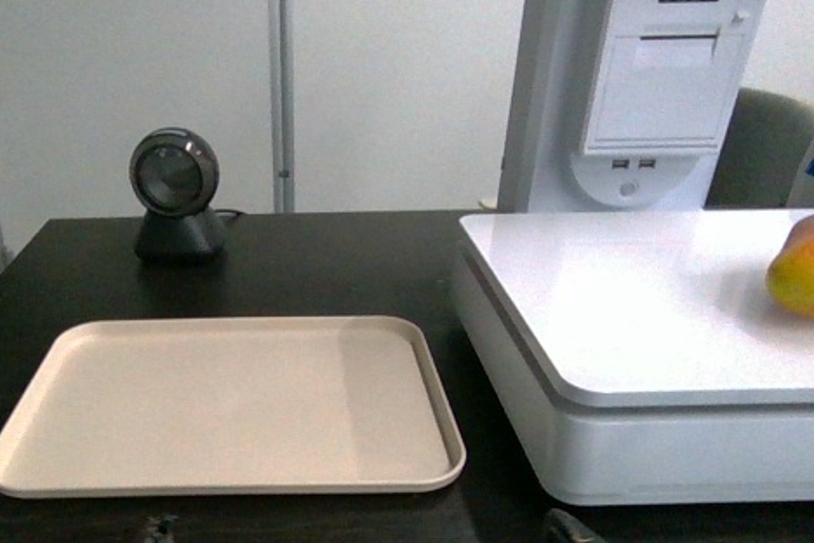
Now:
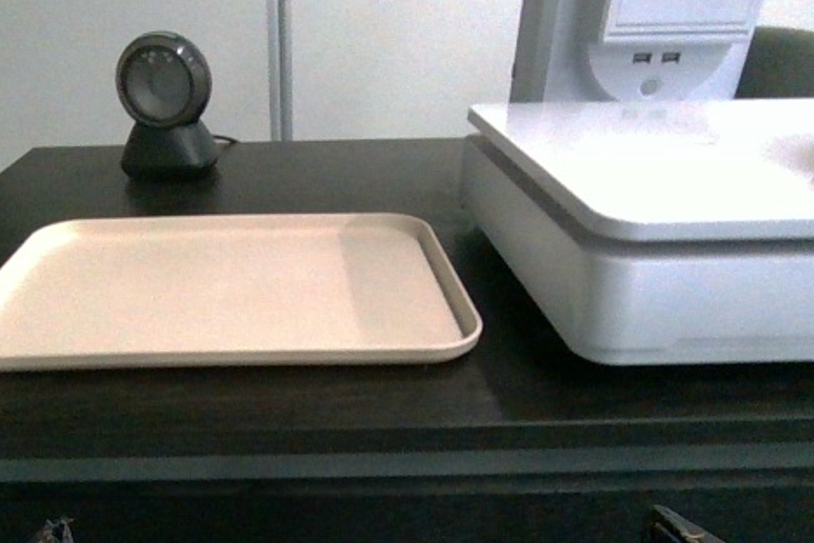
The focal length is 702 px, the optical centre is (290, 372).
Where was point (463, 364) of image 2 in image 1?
[449, 492]
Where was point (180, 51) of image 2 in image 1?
[188, 147]
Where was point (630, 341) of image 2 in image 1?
[593, 488]
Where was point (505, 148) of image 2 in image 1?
[489, 278]
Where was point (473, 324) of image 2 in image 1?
[458, 453]
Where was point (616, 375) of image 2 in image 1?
[582, 507]
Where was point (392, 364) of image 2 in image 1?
[385, 491]
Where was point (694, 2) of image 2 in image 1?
[666, 121]
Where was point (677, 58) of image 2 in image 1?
[653, 164]
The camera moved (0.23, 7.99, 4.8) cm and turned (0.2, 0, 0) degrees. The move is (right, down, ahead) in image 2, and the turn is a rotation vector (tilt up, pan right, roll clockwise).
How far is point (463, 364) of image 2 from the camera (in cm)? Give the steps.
Match in image 1: (449, 492)
Lens distortion: small
With the camera's turn undone = (449, 492) rotated by (-0.2, 0, 0) degrees = (449, 495)
Disparity in y = 495 − 364 = 131 px
Pixels from centre = 495 − 372 = 123 px
Depth = (focal length × move down − pixels from centre × move ahead) / disparity = (702 × 7.99 − 123 × 4.8) / 131 = (5608.98 − 590.4) / 131 = 5018.58 / 131 = 38.3 cm
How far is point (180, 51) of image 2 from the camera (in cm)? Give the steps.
Match in image 1: (188, 147)
Lens distortion: small
With the camera's turn undone = (188, 147) rotated by (-0.2, 0, 0) degrees = (188, 150)
Disparity in y = 150 − 51 = 99 px
Pixels from centre = 150 − 372 = -222 px
Depth = (focal length × move down − pixels from centre × move ahead) / disparity = (702 × 7.99 − (-222) × 4.8) / 99 = (5608.98 − (-1065.6)) / 99 = 6674.58 / 99 = 67.4 cm
